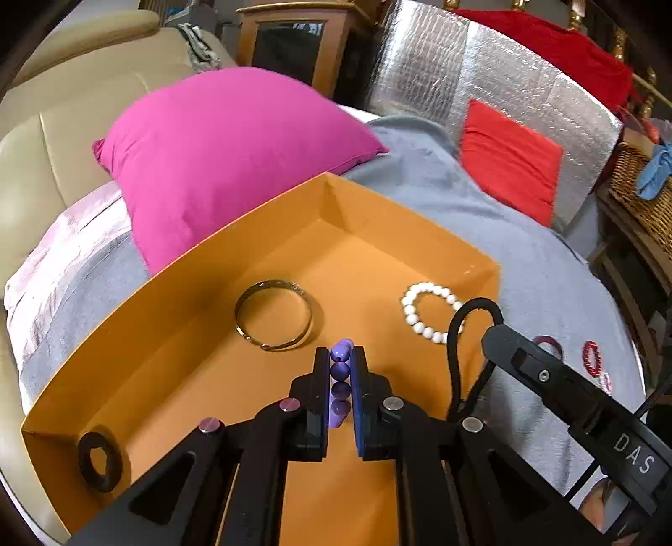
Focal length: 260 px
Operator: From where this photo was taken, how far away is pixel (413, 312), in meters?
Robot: 0.217 meters
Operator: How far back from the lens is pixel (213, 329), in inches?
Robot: 7.2 inches
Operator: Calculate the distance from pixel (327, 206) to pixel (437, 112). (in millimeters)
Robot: 840 millimeters
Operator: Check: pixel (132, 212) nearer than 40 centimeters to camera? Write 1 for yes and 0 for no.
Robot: 1
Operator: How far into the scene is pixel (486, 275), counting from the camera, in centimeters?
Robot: 21.0 centimeters
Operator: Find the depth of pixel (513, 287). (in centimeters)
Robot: 29.2 centimeters
